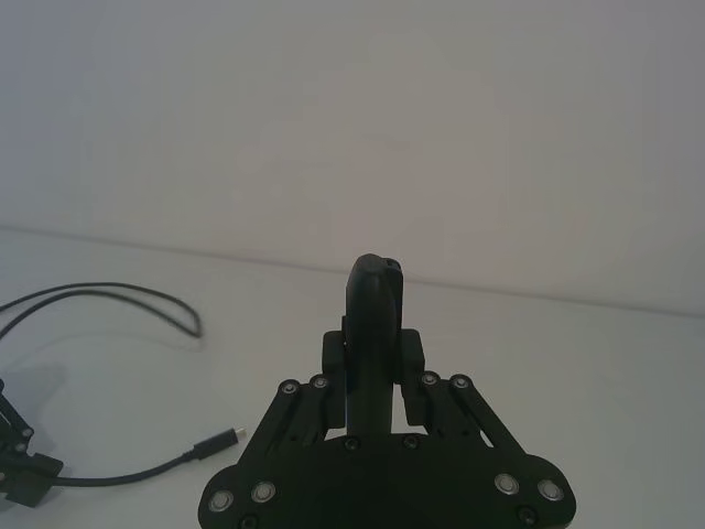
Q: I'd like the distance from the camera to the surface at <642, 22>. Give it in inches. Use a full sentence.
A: From the viewpoint of this photo, the surface at <642, 22> is 15.3 inches away.
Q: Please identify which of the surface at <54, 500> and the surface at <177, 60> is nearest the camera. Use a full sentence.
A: In this photo, of the surface at <54, 500> and the surface at <177, 60>, the one closer to the camera is the surface at <54, 500>.
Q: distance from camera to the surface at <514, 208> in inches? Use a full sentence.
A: Measured from the camera, the surface at <514, 208> is 19.6 inches away.
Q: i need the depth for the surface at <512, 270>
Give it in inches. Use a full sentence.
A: The camera is separated from the surface at <512, 270> by 20.9 inches.
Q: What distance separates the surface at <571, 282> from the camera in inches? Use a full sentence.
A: Seen from the camera, the surface at <571, 282> lies at a depth of 20.4 inches.
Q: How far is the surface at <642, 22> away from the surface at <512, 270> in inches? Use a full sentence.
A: A straight line from the surface at <642, 22> to the surface at <512, 270> would be 10.9 inches long.
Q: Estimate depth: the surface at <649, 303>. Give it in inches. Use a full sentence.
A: The range from the camera to the surface at <649, 303> is 19.9 inches.
